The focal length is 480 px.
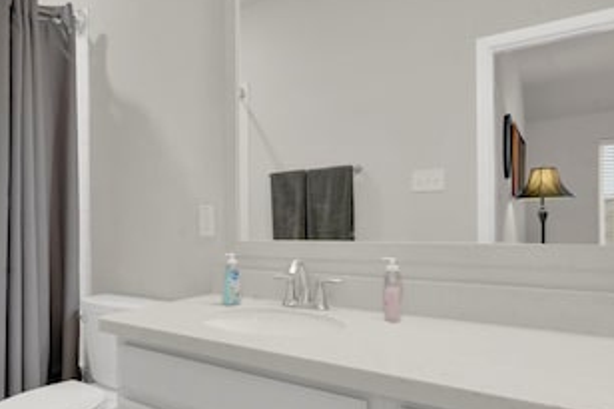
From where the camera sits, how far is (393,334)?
119 centimetres

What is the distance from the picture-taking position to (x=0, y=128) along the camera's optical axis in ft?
5.52

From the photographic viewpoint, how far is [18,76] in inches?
68.7

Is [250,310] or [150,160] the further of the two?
[150,160]

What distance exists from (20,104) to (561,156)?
6.00ft

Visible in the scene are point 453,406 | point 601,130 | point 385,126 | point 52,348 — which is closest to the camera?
point 453,406

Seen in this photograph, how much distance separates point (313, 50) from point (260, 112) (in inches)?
10.5

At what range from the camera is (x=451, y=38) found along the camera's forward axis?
1.43 m

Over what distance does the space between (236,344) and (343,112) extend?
33.0 inches

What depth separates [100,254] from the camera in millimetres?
2092

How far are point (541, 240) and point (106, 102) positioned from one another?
1.76 meters

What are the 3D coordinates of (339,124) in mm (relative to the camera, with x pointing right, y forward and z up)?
(79, 1566, 248)

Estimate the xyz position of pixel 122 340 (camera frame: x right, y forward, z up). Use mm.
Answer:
(-526, 1249, -383)

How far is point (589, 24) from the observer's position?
130cm

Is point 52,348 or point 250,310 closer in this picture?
point 250,310

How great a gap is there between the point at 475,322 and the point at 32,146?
67.5 inches

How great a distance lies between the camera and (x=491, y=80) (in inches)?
54.6

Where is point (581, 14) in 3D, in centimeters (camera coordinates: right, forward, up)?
(62, 130, 44)

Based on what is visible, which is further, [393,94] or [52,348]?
[52,348]

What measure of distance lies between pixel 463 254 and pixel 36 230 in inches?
61.9

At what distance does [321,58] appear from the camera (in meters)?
1.59

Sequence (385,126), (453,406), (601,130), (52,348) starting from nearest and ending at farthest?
1. (453,406)
2. (601,130)
3. (385,126)
4. (52,348)

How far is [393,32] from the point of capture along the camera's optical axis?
150 centimetres
